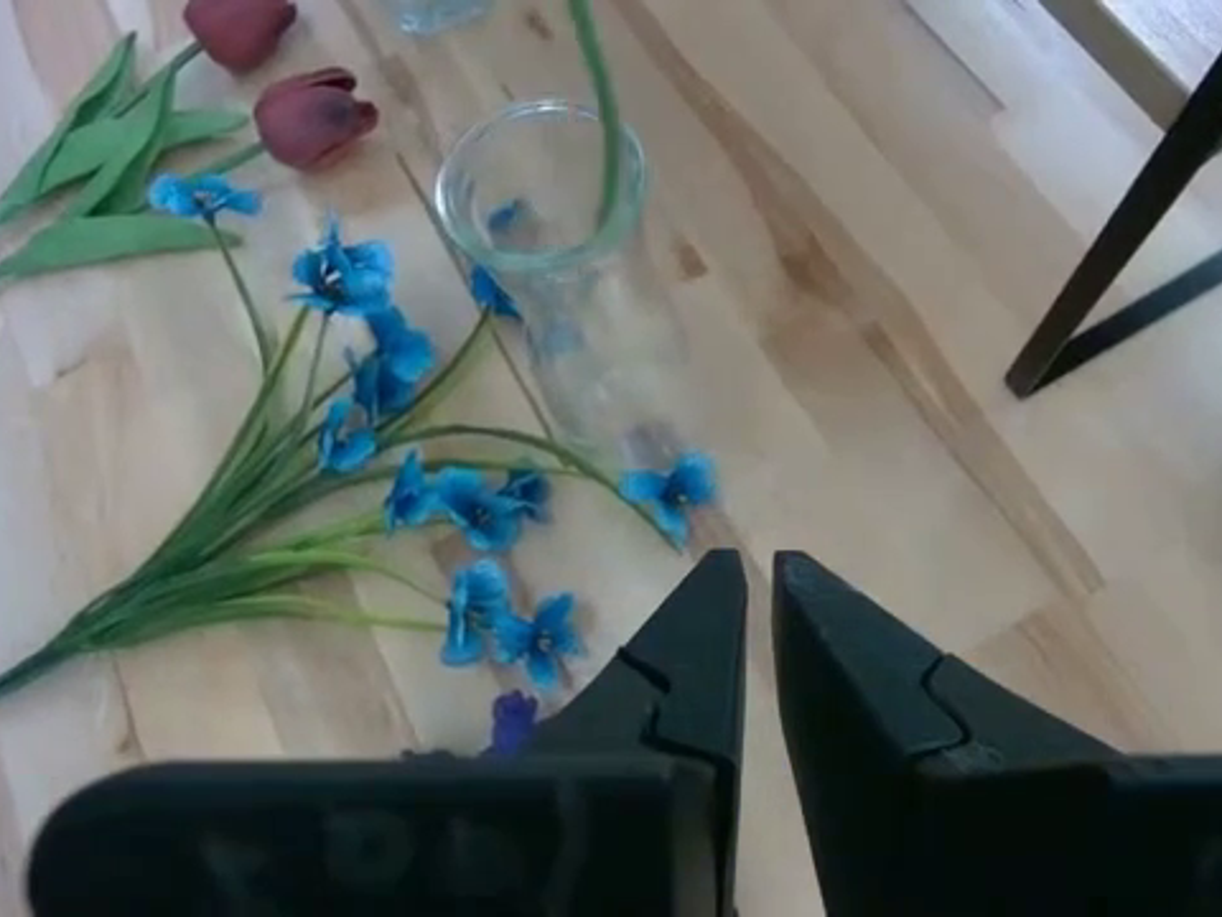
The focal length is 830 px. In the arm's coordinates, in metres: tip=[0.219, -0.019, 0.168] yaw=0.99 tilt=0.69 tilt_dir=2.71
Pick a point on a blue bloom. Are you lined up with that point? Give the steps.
Blue bloom: pixel (681, 487)
Going straight down, the gripper lands at: (790, 674)
Offset right in the picture ≈ -0.036 m
Offset up in the picture ≈ 0.062 m
Picture right, in the arm's axes = (cos(yaw), sin(yaw)) = (cos(0.99), sin(0.99)) = (0.549, 0.836)
Picture up, in the arm's axes = (-sin(yaw), cos(yaw)) = (-0.836, 0.549)
Move = offset right · picture right + offset up · picture up = -0.036 · (0.549, 0.836) + 0.062 · (-0.836, 0.549) = (-0.072, 0.004) m
Goal = tip + move = (0.219, -0.019) + (-0.072, 0.004) = (0.147, -0.015) m
Length of the move = √((-0.072)² + 0.004²) = 0.072 m
Lined up (within 0.02 m)? 0.072 ≥ 0.02, so no
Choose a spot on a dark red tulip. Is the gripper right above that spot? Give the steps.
Dark red tulip: pixel (311, 118)
Going straight down, the gripper lands at: (790, 674)
Offset right in the picture ≈ -0.185 m
Offset up in the picture ≈ 0.214 m
Picture right, in the arm's axes = (cos(yaw), sin(yaw)) = (cos(0.99), sin(0.99)) = (0.549, 0.836)
Picture up, in the arm's axes = (-sin(yaw), cos(yaw)) = (-0.836, 0.549)
Move = offset right · picture right + offset up · picture up = -0.185 · (0.549, 0.836) + 0.214 · (-0.836, 0.549) = (-0.280, -0.037) m
Goal = tip + move = (0.219, -0.019) + (-0.280, -0.037) = (-0.061, -0.056) m
Length of the move = √((-0.280)² + (-0.037)²) = 0.282 m
Lined up (within 0.02 m)? 0.282 ≥ 0.02, so no
